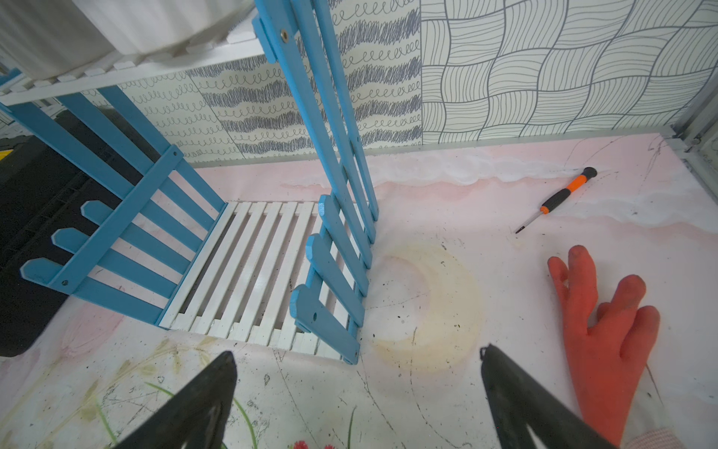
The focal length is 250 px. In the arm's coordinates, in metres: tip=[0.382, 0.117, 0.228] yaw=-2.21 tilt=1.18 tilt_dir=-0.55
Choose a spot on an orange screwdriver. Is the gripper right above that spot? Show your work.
Orange screwdriver: pixel (559, 198)
Spot straight below the gripper: (399, 419)
Offset right in the image ≈ 0.234 m
Offset up in the image ≈ 0.216 m
Image right, in the arm's axes = (cos(yaw), sin(yaw)) = (cos(-2.21), sin(-2.21)) = (-0.597, -0.803)
Image up, in the arm's axes = (-sin(yaw), cos(yaw)) = (0.803, -0.597)
Move = offset right × image right + offset up × image up = 0.234 × (-0.597, -0.803) + 0.216 × (0.803, -0.597) = (0.034, -0.317) m
Goal = tip + move = (0.382, 0.117) + (0.034, -0.317) = (0.416, -0.200) m
Length of the move = √(0.034² + (-0.317)²) = 0.319 m
Lined up (within 0.02 m)? 0.319 ≥ 0.02, so no
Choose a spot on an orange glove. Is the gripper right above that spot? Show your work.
Orange glove: pixel (606, 330)
Spot straight below the gripper: (399, 419)
Offset right in the image ≈ 0.194 m
Offset up in the image ≈ 0.056 m
Image right, in the arm's axes = (cos(yaw), sin(yaw)) = (cos(-2.21), sin(-2.21)) = (-0.597, -0.803)
Image up, in the arm's axes = (-sin(yaw), cos(yaw)) = (0.803, -0.597)
Move = offset right × image right + offset up × image up = 0.194 × (-0.597, -0.803) + 0.056 × (0.803, -0.597) = (-0.071, -0.189) m
Goal = tip + move = (0.382, 0.117) + (-0.071, -0.189) = (0.311, -0.072) m
Length of the move = √((-0.071)² + (-0.189)²) = 0.202 m
Lined up (within 0.02 m)? 0.202 ≥ 0.02, so no
